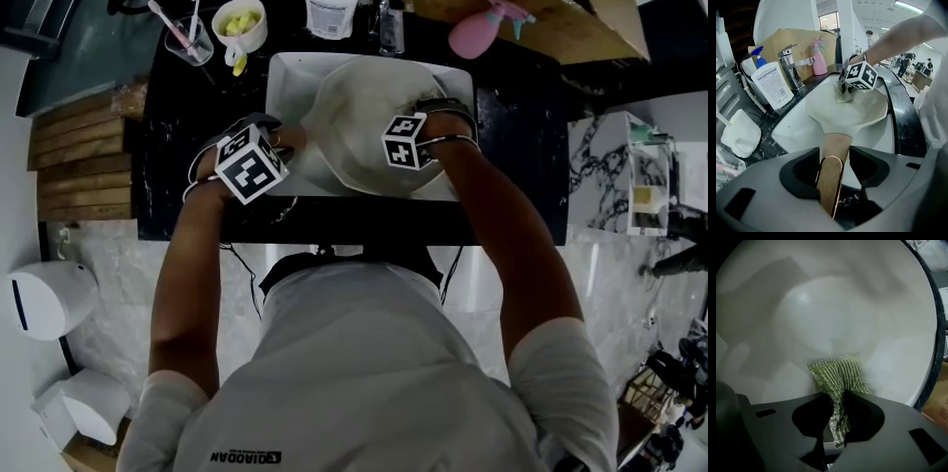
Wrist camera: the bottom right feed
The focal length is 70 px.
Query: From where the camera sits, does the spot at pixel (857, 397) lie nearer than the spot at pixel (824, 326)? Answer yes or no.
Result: yes
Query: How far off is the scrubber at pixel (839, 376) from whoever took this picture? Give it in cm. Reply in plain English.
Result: The scrubber at pixel (839, 376) lies at roughly 10.1 centimeters from the camera.
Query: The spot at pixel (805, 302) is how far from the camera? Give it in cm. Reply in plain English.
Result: From the lens, the spot at pixel (805, 302) is about 8.6 centimeters away.
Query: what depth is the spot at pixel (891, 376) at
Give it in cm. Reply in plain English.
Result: From the lens, the spot at pixel (891, 376) is about 9.6 centimeters away.
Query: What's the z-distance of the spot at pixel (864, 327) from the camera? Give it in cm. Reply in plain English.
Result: From where the picture was taken, the spot at pixel (864, 327) is about 9.9 centimeters away.
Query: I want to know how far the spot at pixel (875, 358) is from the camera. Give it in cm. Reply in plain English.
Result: The depth of the spot at pixel (875, 358) is 10.0 centimeters.
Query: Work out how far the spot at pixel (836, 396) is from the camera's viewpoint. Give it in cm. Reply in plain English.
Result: The z-distance from the camera to the spot at pixel (836, 396) is 9.1 centimeters.
